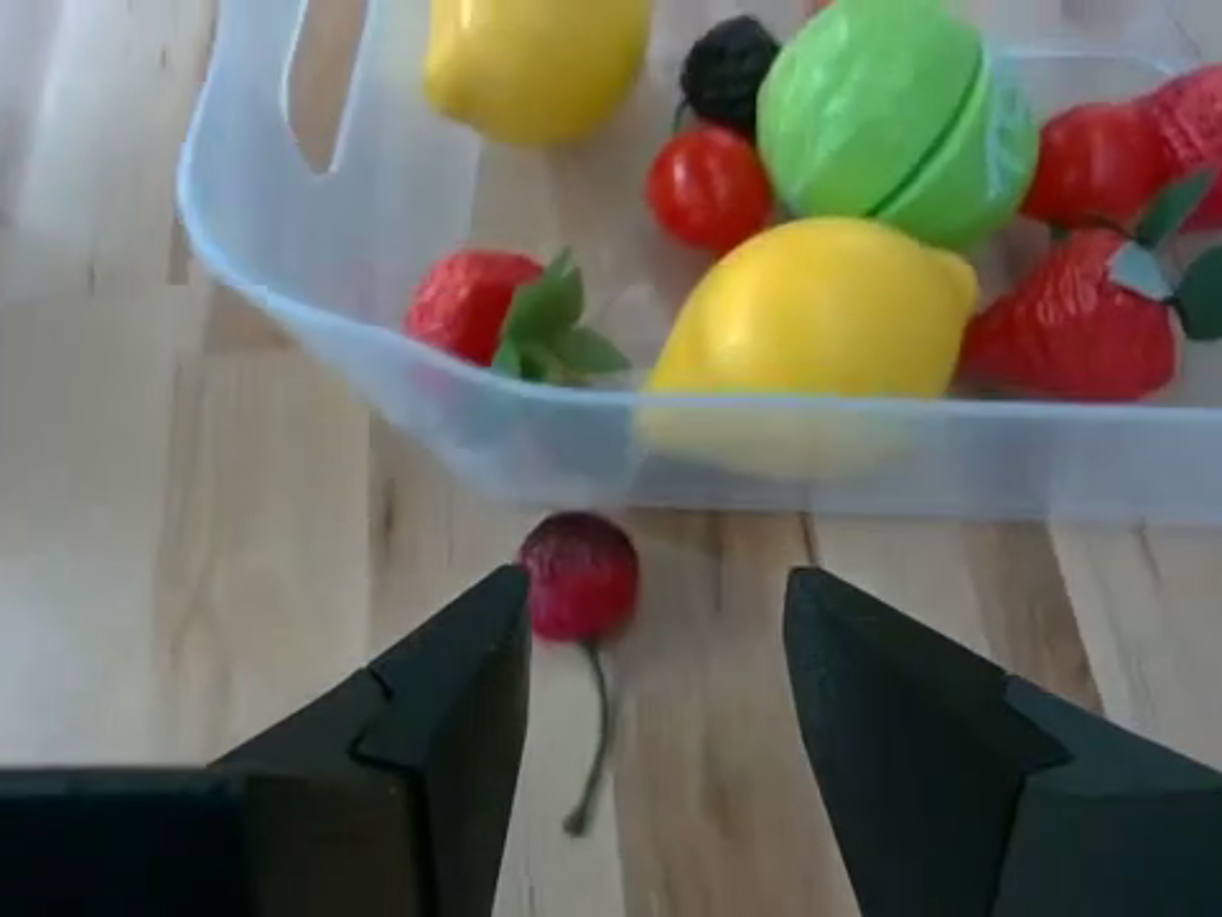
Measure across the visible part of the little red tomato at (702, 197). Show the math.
Physical span ≈ 2.3 cm
Edges: (669, 231), (752, 148)
Apparent span = √((752 − 669)² + (231 − 148)²) = 117 px
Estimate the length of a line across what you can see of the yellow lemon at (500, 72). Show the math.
Physical span ≈ 4.5 cm
Edges: (426, 72), (637, 72)
Apparent span = 637 − 426 = 211 px
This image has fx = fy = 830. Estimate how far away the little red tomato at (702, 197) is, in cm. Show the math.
Distance from the camera = focal length × physical span / apparent span = 830 × 2.3 / 117 = 16.3 cm
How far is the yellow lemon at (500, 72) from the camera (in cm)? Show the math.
Distance from the camera = focal length × physical span / apparent span = 830 × 4.5 / 211 = 17.7 cm
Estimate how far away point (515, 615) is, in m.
0.089
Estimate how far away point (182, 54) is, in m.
0.213
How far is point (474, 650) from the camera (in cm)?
7.8
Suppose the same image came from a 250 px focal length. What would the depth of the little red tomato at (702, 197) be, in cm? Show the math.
Distance from the camera = focal length × physical span / apparent span = 250 × 2.3 / 117 = 4.9 cm
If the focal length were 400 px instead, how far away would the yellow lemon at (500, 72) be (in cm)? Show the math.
Distance from the camera = focal length × physical span / apparent span = 400 × 4.5 / 211 = 8.5 cm
